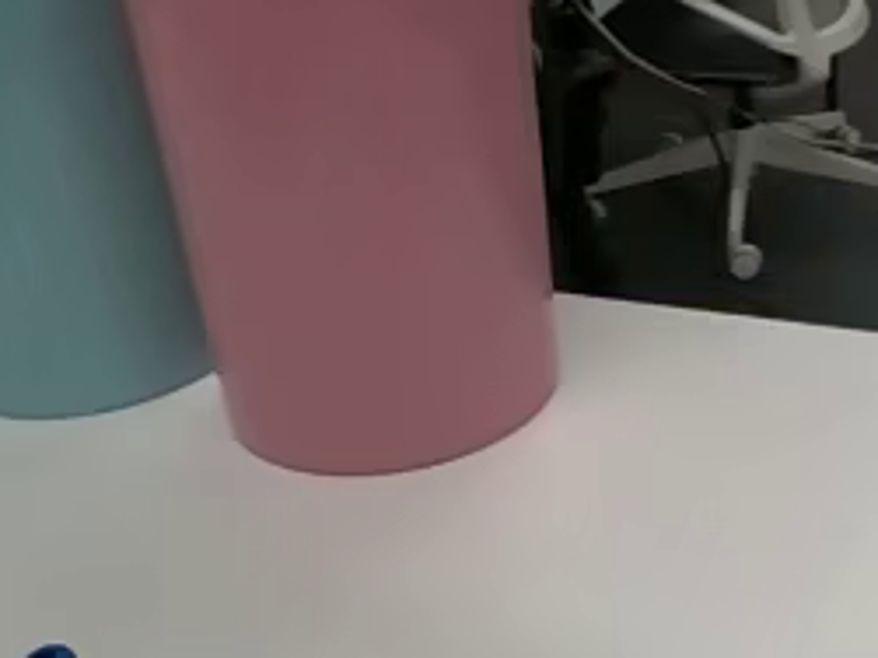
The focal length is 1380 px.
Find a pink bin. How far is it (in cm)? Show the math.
Position in the image: (344, 113)
Edges: (171, 178), (537, 151)
Apparent span = sqrt((537 - 171)^2 + (178 - 151)^2) = 367 px
Real span ≈ 14.3 cm
Distance = focal length * real span / apparent span = 1380 * 14.3 / 367 = 53.8 cm
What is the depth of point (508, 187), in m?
0.543
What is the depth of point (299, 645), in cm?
46.9
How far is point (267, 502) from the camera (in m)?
0.552
